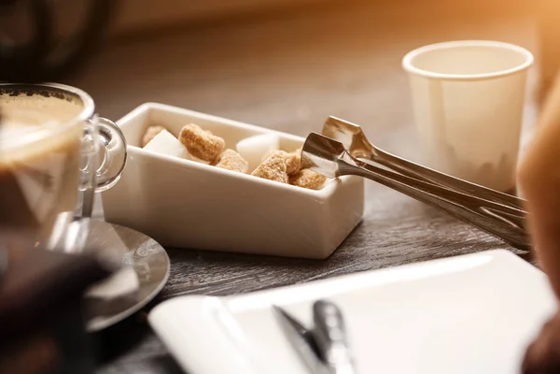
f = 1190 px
### distance the white sugar cube seen at [167, 146] and the metal sugar tongs seen at [415, 180]
a: 12.6 cm b: 3.3 cm c: 1.7 cm d: 6.4 cm
a

### How far back from the lens is pixel [38, 290]?
a: 25.1 cm b: 9.5 cm c: 15.5 cm d: 40.8 cm
d

### Distance of the metal sugar tongs seen at [415, 180] from the lens?
a: 57.8 cm b: 26.7 cm
a

### how far apart the rim of paper cup seen at [466, 76] and the brown sugar cube seen at [202, 142]
a: 7.9 cm b: 14.0 cm
b

### From where this photo was taken, how far away is the white paper cup seen at [469, 107]?
a: 61.5 cm b: 43.1 cm c: 87.8 cm
a

### Find the depth of the rim of paper cup seen at [466, 76].
a: 419.7 cm b: 116.0 cm c: 61.0 cm d: 220.7 cm
c

### Looking at this photo, what's the depth of the brown sugar cube seen at [202, 142]?
a: 59.9 cm b: 113.5 cm c: 31.6 cm d: 215.2 cm
a

